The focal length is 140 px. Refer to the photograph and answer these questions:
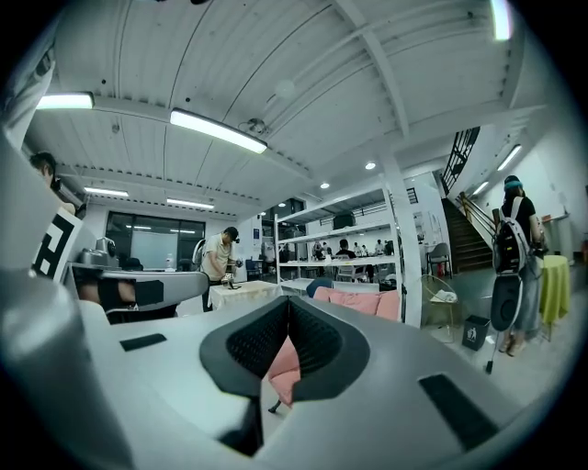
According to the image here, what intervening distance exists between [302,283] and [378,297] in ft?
5.656

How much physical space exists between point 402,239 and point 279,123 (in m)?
2.213

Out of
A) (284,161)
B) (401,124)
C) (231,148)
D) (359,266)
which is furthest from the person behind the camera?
(359,266)

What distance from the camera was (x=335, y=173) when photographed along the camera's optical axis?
2436 mm

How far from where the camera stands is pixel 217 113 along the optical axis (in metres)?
1.281

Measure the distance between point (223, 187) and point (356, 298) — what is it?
3465 mm

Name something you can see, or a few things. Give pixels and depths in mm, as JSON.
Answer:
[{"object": "pink armchair", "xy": [368, 304], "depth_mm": 782}]

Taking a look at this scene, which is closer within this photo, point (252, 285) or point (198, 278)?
point (198, 278)

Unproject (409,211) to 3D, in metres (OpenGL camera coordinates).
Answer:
(1.501, 0.246, -1.456)

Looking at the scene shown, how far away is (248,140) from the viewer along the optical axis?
1.441 metres

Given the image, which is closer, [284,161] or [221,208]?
[284,161]

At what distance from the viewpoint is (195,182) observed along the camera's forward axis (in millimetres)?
2691

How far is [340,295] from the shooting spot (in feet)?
3.134

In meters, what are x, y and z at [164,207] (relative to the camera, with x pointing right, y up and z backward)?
(-4.241, 0.764, -3.647)

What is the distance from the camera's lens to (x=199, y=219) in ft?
14.728

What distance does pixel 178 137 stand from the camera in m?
1.465

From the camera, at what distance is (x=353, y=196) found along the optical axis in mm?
1650

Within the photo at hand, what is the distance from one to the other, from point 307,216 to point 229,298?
5.693 feet
